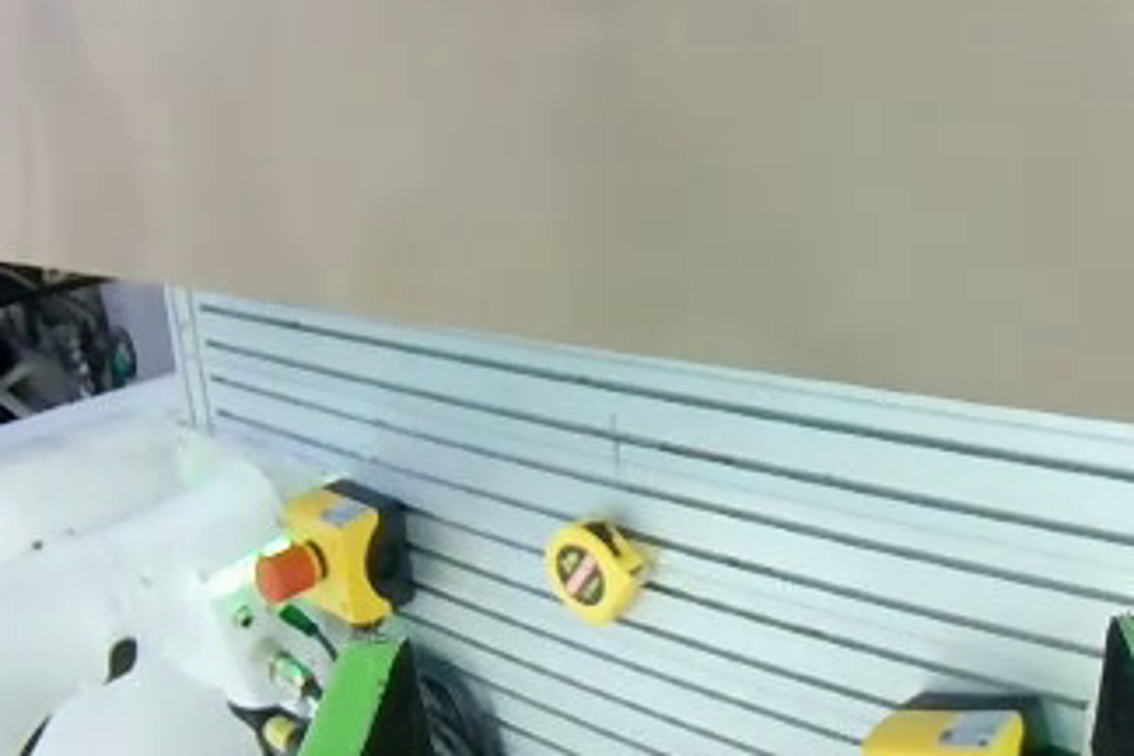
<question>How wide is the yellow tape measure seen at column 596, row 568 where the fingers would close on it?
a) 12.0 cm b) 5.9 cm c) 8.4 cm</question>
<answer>b</answer>
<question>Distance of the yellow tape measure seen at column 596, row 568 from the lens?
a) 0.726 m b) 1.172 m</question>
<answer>a</answer>
